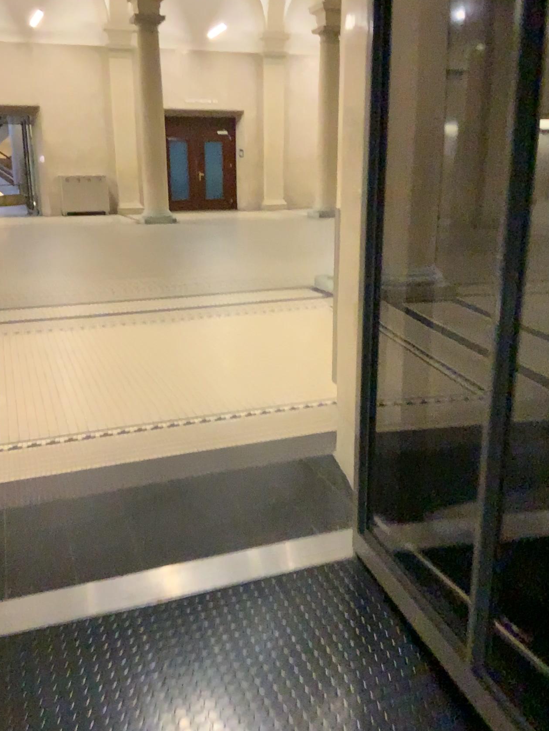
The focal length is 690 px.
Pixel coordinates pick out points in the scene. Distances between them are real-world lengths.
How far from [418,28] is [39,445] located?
7.67 feet

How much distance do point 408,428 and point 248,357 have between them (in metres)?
2.63

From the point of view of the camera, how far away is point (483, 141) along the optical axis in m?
1.64

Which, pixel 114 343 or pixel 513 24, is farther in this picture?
pixel 114 343

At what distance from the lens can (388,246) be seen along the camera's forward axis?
1.94 m

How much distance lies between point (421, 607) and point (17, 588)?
1.17m

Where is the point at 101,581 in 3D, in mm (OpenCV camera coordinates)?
(-515, 645, 2068)

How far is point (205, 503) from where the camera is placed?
260 centimetres

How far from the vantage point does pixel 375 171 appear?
6.32ft

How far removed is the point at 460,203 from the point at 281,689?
4.20ft

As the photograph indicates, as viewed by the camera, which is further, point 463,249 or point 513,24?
point 463,249

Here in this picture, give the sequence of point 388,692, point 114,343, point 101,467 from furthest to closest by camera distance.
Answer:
1. point 114,343
2. point 101,467
3. point 388,692

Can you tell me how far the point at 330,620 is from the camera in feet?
6.41

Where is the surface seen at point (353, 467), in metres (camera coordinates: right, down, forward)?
(0.29, 0.37, 2.55)

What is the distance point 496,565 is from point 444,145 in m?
1.06

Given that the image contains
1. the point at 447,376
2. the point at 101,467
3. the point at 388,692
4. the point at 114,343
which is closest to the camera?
the point at 388,692

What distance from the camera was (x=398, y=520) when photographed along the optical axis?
2.14 m

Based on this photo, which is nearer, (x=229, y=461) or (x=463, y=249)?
(x=463, y=249)

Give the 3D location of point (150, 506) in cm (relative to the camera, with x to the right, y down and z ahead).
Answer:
(-46, 52, 257)

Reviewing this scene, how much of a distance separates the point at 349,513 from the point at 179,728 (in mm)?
1070

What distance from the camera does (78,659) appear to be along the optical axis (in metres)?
1.77

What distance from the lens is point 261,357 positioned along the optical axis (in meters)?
4.58

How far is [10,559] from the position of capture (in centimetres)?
221
